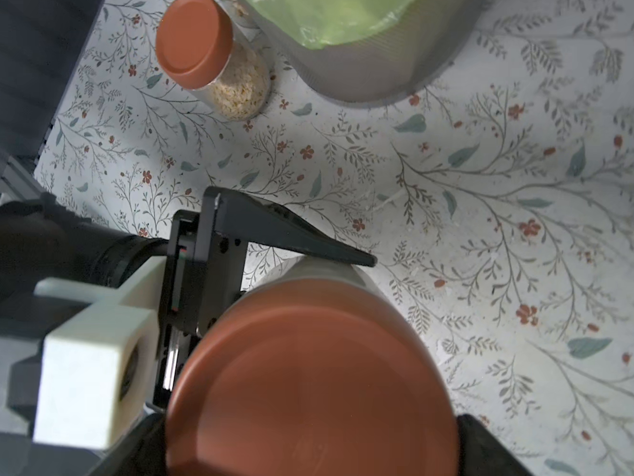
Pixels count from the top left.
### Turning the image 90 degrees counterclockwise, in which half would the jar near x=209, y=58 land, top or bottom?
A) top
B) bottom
B

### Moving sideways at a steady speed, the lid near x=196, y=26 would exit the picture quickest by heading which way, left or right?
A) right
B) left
B

